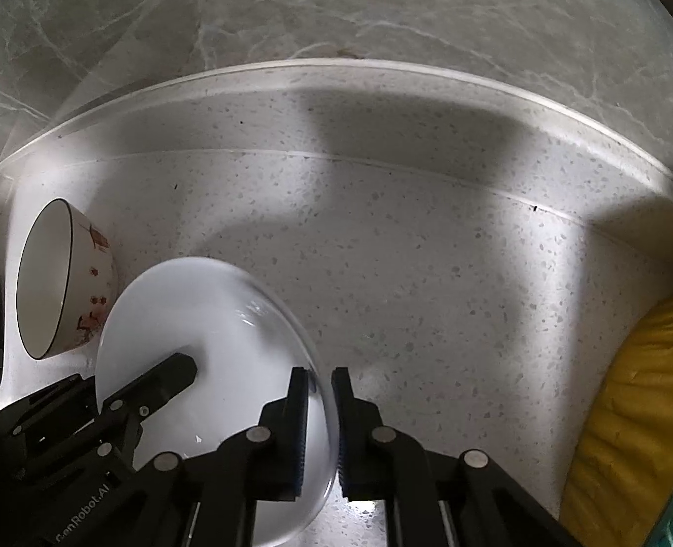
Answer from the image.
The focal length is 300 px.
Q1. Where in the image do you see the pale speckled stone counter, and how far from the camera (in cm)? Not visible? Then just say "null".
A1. column 414, row 253, 13.4 cm

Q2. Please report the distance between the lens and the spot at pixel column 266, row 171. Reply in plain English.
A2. That's 15.5 cm.

